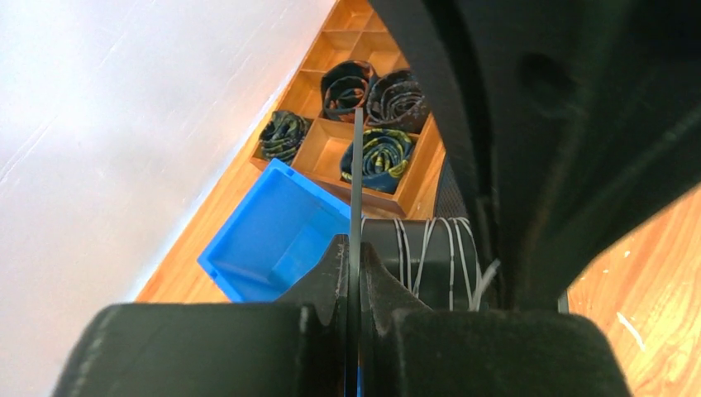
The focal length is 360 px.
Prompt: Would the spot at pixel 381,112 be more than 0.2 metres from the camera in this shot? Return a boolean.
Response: true

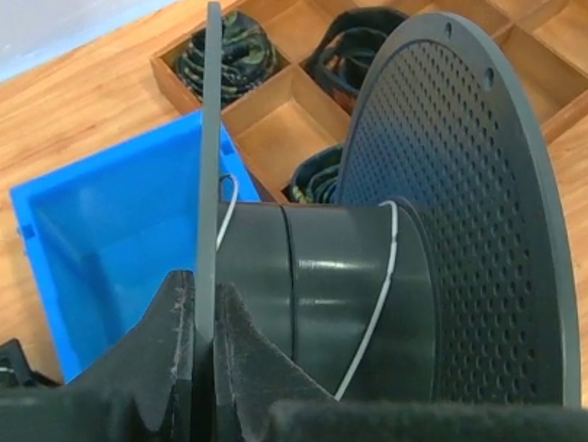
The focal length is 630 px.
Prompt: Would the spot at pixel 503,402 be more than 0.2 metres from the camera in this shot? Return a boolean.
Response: false

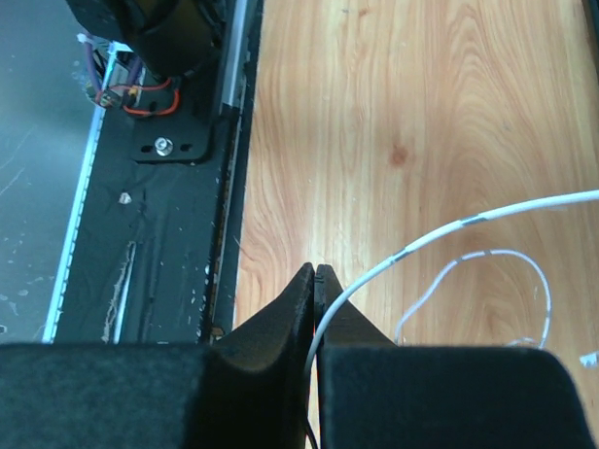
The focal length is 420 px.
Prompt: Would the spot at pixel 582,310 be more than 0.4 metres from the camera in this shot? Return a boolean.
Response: false

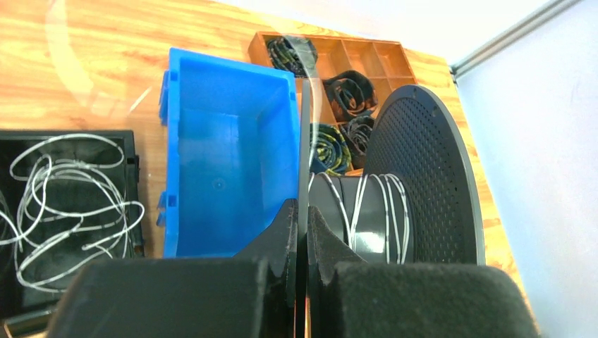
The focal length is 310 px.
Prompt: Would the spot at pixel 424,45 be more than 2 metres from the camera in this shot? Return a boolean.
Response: false

